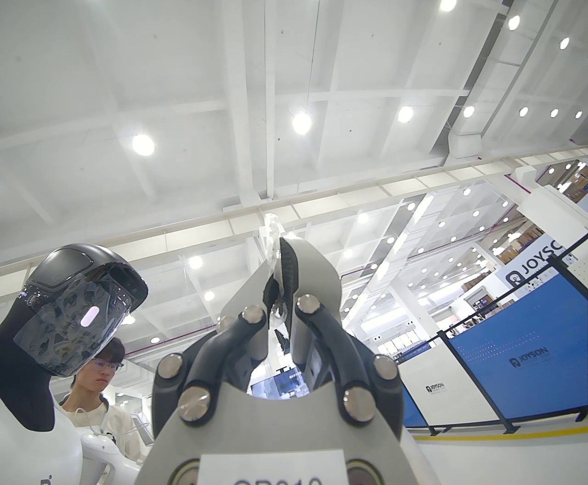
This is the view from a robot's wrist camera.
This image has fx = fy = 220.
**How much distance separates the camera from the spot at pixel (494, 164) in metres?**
Roughly 5.48 m from the viewpoint.

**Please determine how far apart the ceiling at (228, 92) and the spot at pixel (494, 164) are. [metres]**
Roughly 6.83 m in a straight line.

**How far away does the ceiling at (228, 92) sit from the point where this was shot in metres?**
Depth: 3.30 m.

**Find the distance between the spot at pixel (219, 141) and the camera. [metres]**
It's roughly 3.97 m from the lens.

